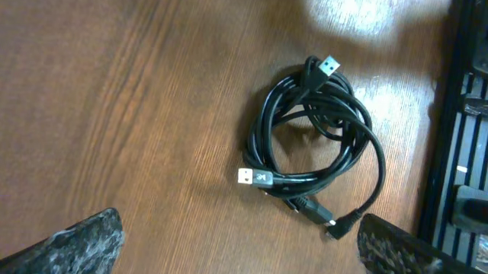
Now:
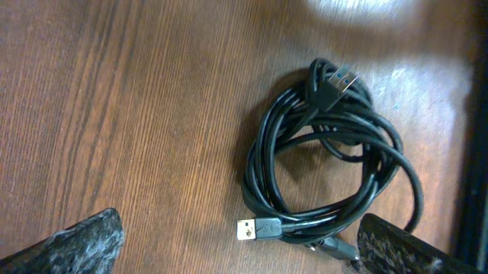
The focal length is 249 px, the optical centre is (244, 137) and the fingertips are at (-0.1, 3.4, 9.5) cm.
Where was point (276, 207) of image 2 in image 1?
[270, 168]
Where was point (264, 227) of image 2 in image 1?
[259, 176]
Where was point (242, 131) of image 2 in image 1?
[248, 108]
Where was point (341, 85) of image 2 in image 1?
[328, 70]
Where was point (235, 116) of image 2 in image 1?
[243, 95]
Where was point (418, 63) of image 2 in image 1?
[393, 73]
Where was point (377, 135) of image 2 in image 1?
[353, 114]
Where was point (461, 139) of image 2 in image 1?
[426, 139]
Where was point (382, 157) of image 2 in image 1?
[356, 135]
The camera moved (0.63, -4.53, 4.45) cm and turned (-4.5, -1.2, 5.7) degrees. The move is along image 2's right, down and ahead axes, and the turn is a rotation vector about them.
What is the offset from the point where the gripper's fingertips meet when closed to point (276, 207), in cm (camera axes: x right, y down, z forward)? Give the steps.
In image 1: (270, 168)
Lens distortion: small
With the camera's turn undone = (270, 168) rotated by (4.5, 1.2, -5.7) degrees = (277, 145)
Disparity in y = 145 - 207 = -62 px
Pixels from centre = 145 - 137 = 8 px
Depth = (focal length * move down - pixels from centre * move ahead) / disparity = (249 * (-4.53) - 8 * 4.45) / (-62) = (-1127.97 - 35.6) / (-62) = -1163.57 / (-62) = 18.8 cm
Right of the camera = (x - centre x) * depth / focal length = (276 - 244) * 18.8 / 249 = 2.4 cm
Down from the camera = (y - centre y) * depth / focal length = (207 - 137) * 18.8 / 249 = 5.3 cm
From the fingertips = (right, down, depth) - fingertips = (2.4, 5.3, 18.8) - (-0.1, 3.4, 9.5) = (2.5, 1.9, 9.3) cm
Is that point where the fingertips would close? no
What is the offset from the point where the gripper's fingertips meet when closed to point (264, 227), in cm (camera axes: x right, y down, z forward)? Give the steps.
In image 1: (259, 176)
Lens distortion: small
With the camera's turn undone = (259, 176) rotated by (4.5, 1.2, -5.7) degrees = (267, 154)
Disparity in y = 154 - 227 = -73 px
Pixels from centre = 154 - 137 = 17 px
Depth = (focal length * move down - pixels from centre * move ahead) / disparity = (249 * (-4.53) - 17 * 4.45) / (-73) = (-1127.97 - 75.65) / (-73) = -1203.62 / (-73) = 16.5 cm
Right of the camera = (x - centre x) * depth / focal length = (264 - 244) * 16.5 / 249 = 1.3 cm
Down from the camera = (y - centre y) * depth / focal length = (227 - 137) * 16.5 / 249 = 6.0 cm
From the fingertips = (right, down, depth) - fingertips = (1.3, 6.0, 16.5) - (-0.1, 3.4, 9.5) = (1.4, 2.6, 7.0) cm
Is that point where the fingertips would close? no
